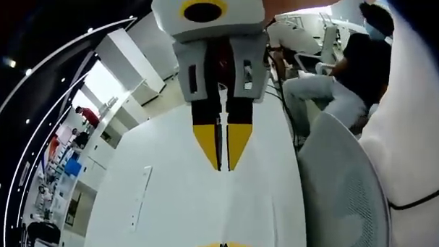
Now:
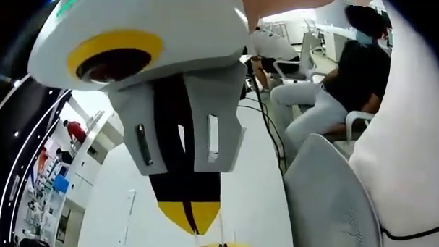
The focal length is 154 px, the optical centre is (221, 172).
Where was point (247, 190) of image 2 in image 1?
[263, 166]
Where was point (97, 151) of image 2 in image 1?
[110, 135]
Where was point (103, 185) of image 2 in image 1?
[118, 164]
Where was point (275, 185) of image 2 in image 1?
[290, 162]
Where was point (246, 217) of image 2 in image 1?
[261, 190]
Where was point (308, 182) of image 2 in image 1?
[320, 158]
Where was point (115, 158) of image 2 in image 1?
[130, 140]
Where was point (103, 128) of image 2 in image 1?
[117, 114]
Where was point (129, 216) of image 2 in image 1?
[144, 192]
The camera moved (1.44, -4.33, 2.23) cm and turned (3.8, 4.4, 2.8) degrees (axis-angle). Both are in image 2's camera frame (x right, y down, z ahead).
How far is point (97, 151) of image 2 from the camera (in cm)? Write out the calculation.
Same point in image 1: (110, 135)
Lens distortion: too large to triangulate
Depth ≈ 227.0 cm
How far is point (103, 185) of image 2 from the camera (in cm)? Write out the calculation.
Same point in image 1: (118, 164)
Lens distortion: too large to triangulate
Depth ≈ 75.7 cm
